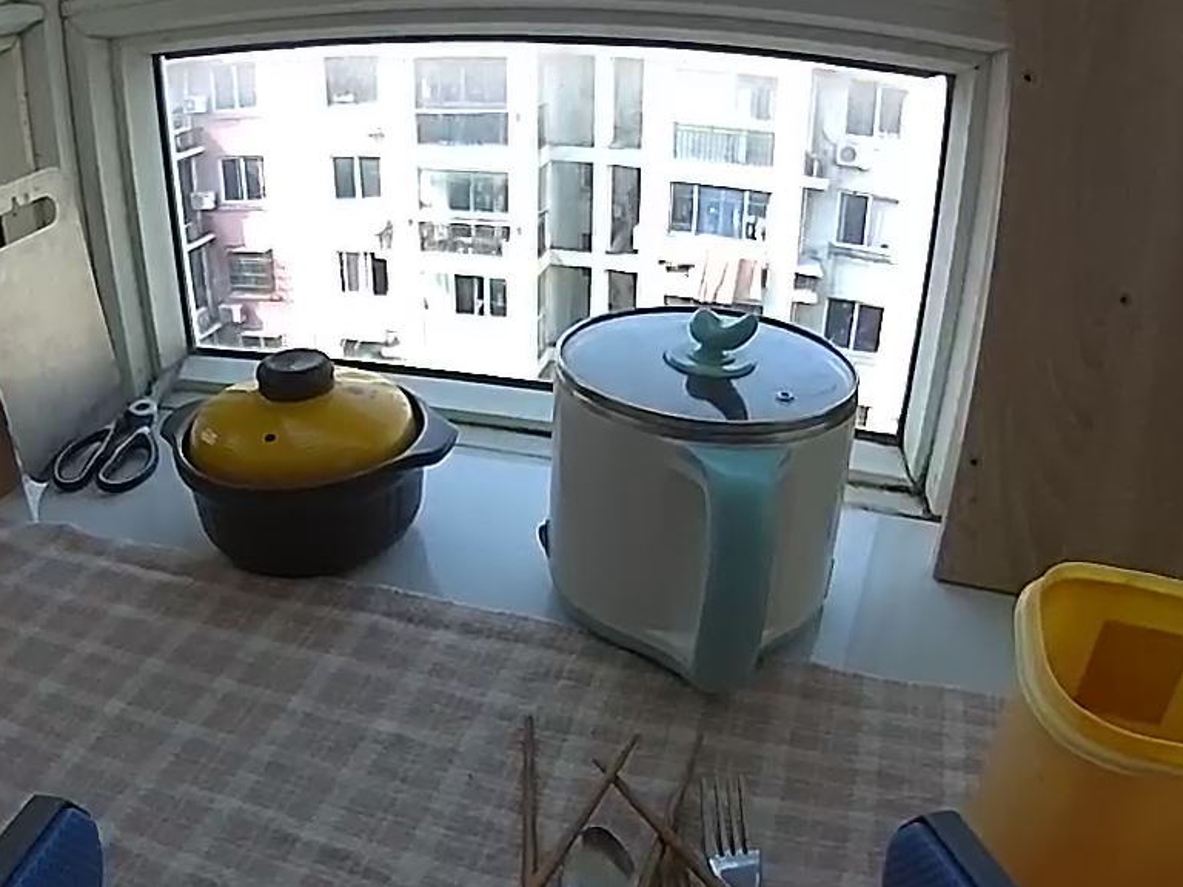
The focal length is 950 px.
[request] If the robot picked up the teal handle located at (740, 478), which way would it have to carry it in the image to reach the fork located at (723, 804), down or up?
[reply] down
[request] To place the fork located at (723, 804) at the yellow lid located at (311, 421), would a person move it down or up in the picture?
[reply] up
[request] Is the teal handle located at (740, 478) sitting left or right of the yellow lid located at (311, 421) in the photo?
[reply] right
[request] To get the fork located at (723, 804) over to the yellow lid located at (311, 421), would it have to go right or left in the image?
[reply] left
